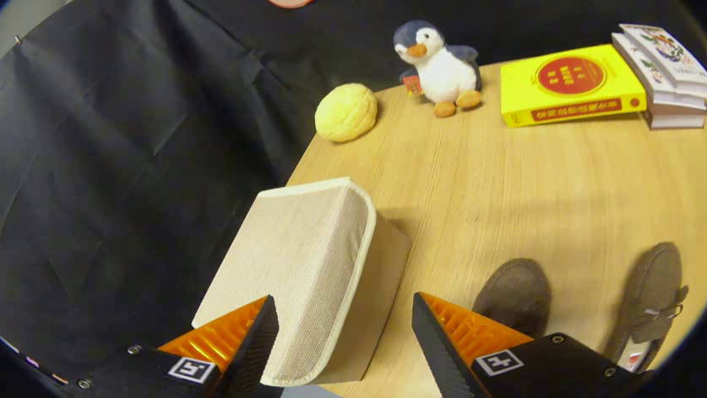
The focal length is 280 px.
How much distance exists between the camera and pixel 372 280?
0.317 m

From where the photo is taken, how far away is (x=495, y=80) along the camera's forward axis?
1.641 ft

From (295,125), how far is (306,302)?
1056 mm

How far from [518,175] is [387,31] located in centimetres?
61.8

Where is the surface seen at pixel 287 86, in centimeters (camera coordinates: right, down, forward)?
(-27.6, -54.6, 106.4)

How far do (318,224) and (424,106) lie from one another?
1.524 ft

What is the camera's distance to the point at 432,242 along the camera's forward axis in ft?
1.293

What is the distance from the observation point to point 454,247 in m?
0.369

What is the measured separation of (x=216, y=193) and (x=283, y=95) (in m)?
0.542

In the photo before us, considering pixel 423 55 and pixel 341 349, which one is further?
pixel 423 55

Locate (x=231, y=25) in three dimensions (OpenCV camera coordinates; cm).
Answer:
(-49.2, -81.2, 84.2)

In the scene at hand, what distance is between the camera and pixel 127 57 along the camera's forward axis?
2.044ft

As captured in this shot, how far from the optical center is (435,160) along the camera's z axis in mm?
488

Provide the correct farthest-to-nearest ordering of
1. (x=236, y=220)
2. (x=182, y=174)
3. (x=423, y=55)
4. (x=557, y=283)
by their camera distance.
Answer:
(x=236, y=220), (x=182, y=174), (x=423, y=55), (x=557, y=283)

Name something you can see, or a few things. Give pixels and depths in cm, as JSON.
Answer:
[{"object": "storage box", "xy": [306, 276], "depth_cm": 24.9}]

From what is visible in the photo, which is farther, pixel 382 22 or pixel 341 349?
pixel 382 22

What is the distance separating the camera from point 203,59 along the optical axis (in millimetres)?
844

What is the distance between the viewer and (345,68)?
91.5cm
